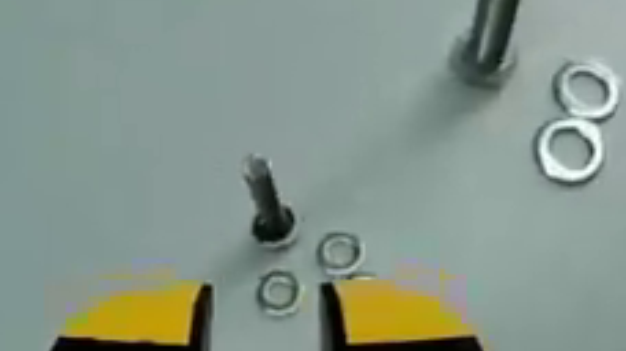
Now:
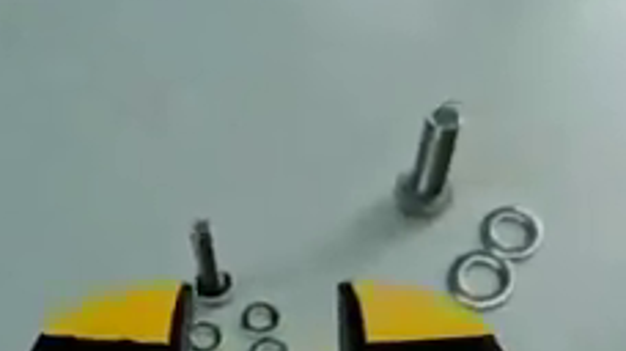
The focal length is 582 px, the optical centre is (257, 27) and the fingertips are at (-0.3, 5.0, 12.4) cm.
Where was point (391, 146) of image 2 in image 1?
[424, 10]
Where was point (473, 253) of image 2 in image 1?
[552, 120]
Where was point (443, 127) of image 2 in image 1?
out of view
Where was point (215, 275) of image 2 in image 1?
[278, 214]
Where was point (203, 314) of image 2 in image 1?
[271, 263]
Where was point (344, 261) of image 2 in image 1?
[411, 157]
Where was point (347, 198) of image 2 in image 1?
[396, 82]
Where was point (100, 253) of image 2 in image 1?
[130, 214]
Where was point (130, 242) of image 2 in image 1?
[163, 184]
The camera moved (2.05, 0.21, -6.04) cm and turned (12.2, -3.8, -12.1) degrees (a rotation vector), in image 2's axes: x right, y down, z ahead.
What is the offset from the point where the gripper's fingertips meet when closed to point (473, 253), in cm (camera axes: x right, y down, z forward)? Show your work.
In image 1: (552, 120)
Lens distortion: significant, but it mostly cancels in the depth
Corrected for the turn = (552, 120) rotated by (-12.2, 3.8, 12.1) degrees = (583, 332)
Parallax in x = 583 - 473 = 110 px
Pixels from centre = 583 - 257 = 326 px
Depth = (focal length × move right - pixels from centre × move ahead) / parallax = (582 × 2.05 - 326 × (-6.04)) / 110 = (1193.1 - (-1969.04)) / 110 = 3162.14 / 110 = 28.7 cm
Right of the camera ≈ 11.9 cm
Down from the camera ≈ 12.5 cm
From the fingertips = (right, down, depth) - fingertips = (11.9, 12.5, 28.7) - (-0.3, 5.0, 12.4) = (12.2, 7.5, 16.3) cm
Is that point where the fingertips would close? no
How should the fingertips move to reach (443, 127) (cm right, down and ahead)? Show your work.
In image 1: out of view, so can't triangulate
Estimated depth ≈ 27.4 cm
Right of the camera ≈ 9.2 cm
Down from the camera ≈ 5.0 cm
From the fingertips = (right, down, depth) - fingertips = (9.2, 5.0, 27.4) - (-0.3, 5.0, 12.4) = (9.5, 0.0, 15.0) cm
Is that point where the fingertips would close? no
